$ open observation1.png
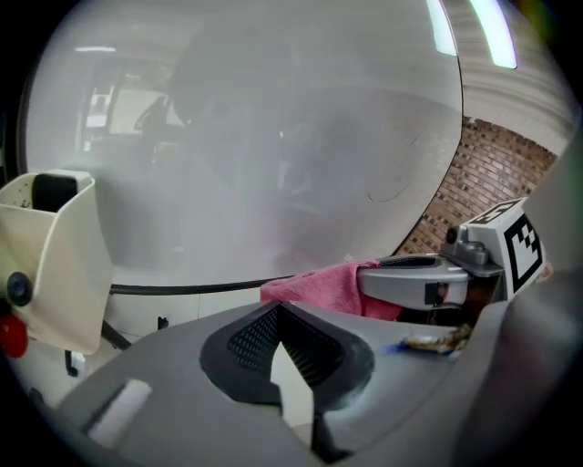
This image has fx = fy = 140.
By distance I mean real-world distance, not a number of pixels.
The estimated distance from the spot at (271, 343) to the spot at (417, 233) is 158 centimetres.
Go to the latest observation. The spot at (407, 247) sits 115 centimetres from the camera.
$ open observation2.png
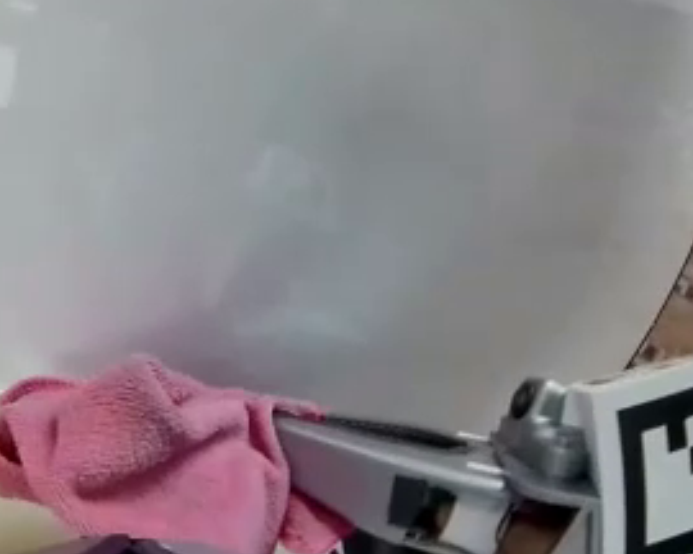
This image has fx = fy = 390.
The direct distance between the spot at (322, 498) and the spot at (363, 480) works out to 2 centimetres.
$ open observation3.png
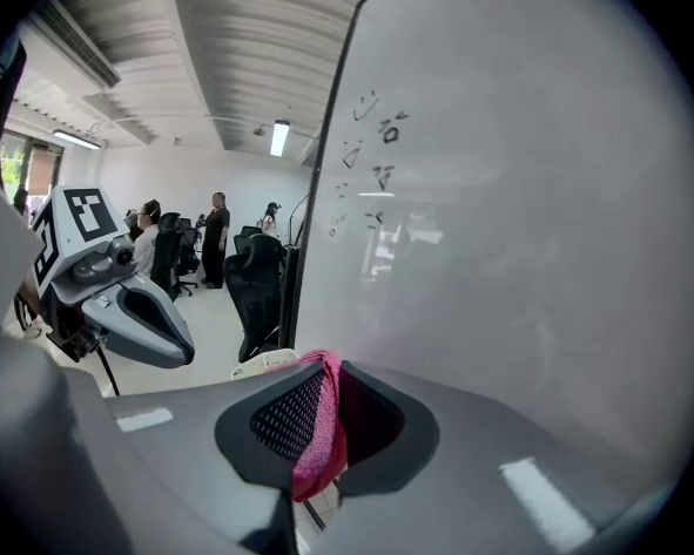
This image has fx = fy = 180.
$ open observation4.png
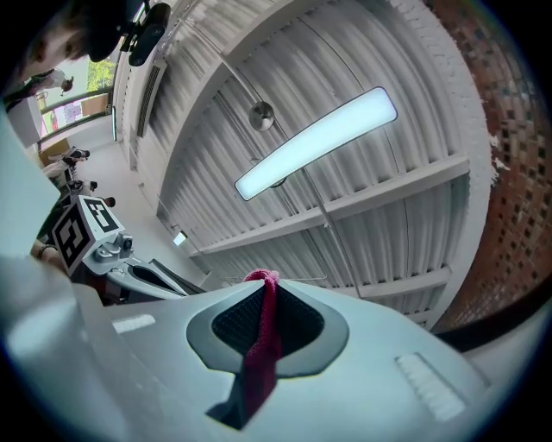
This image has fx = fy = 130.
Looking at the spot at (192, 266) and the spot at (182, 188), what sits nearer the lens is the spot at (182, 188).
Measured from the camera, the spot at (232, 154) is 134 centimetres away.
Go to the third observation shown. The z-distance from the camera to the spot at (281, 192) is 323 centimetres.
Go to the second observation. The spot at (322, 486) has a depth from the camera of 15 centimetres.
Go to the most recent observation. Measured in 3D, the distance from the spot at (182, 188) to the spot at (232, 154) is 149 centimetres.
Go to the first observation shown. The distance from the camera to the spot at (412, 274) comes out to 8 centimetres.
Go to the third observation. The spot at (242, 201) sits 299 centimetres from the camera.
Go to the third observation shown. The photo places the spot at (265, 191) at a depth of 312 centimetres.
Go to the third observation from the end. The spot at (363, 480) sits 15 centimetres from the camera.
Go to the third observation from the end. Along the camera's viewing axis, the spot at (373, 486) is 15 centimetres out.
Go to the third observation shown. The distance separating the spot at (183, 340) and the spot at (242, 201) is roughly 376 centimetres.
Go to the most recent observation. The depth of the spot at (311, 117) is 86 centimetres.
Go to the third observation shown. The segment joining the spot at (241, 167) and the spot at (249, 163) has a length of 18 centimetres.
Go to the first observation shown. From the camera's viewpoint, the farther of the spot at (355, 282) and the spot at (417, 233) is the spot at (417, 233).
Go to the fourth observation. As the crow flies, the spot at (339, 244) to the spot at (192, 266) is 402 centimetres.
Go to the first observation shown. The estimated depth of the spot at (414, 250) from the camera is 109 centimetres.
